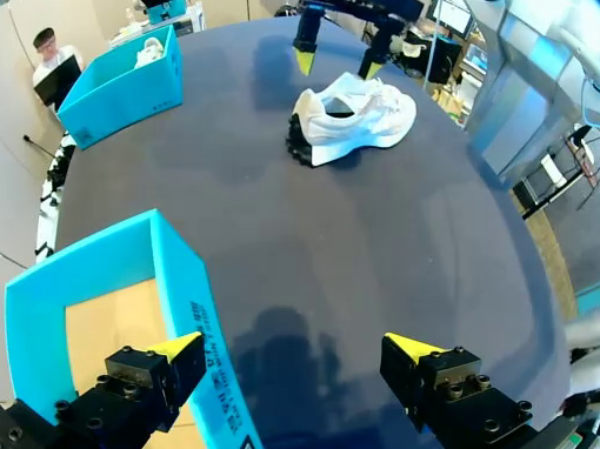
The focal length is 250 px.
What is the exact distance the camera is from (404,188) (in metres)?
0.40

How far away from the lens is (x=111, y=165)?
1.352 ft

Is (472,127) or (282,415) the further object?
(472,127)

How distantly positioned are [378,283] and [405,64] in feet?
8.65

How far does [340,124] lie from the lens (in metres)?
0.35

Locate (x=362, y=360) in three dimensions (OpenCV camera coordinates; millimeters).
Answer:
(82, 171, 276)

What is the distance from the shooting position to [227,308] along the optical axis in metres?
0.30

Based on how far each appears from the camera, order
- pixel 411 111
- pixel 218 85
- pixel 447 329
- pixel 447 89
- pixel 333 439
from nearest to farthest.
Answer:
1. pixel 333 439
2. pixel 447 329
3. pixel 411 111
4. pixel 218 85
5. pixel 447 89

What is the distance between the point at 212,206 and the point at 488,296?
48.1 centimetres

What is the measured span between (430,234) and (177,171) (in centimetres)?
44.6

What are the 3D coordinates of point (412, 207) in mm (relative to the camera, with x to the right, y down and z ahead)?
(188, -31, 387)

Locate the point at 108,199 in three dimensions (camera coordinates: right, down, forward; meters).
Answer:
(-0.364, -0.056, 0.372)

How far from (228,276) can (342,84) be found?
1.195 feet

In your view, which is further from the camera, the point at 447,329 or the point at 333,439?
the point at 447,329

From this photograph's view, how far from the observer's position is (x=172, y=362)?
7.3cm

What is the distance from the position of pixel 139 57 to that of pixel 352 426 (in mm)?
908

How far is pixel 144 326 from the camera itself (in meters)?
0.27

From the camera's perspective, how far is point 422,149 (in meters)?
0.46

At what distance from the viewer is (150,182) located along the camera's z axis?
38.9cm

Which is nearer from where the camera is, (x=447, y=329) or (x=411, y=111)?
(x=447, y=329)

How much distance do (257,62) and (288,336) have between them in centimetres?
68.8

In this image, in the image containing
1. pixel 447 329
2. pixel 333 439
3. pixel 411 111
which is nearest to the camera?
pixel 333 439

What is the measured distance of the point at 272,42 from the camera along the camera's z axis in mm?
681
